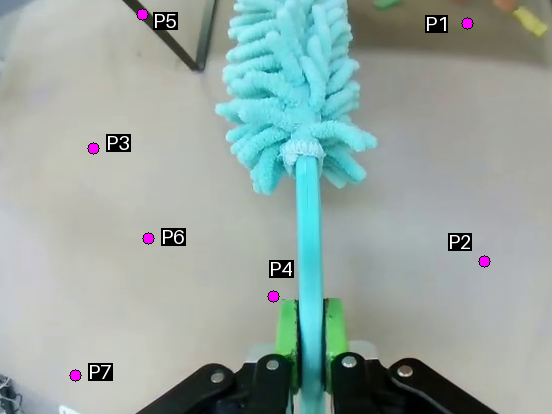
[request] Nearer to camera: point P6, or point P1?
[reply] Going with point P1.
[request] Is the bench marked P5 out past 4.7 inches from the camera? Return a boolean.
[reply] True
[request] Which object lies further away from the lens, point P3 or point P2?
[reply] Point P3 is further away.
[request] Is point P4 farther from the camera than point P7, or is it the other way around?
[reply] My answer is point P7.
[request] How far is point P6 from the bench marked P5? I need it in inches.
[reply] Just about 8.4 inches.
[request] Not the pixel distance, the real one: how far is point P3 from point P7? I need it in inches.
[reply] roughly 11.0 inches
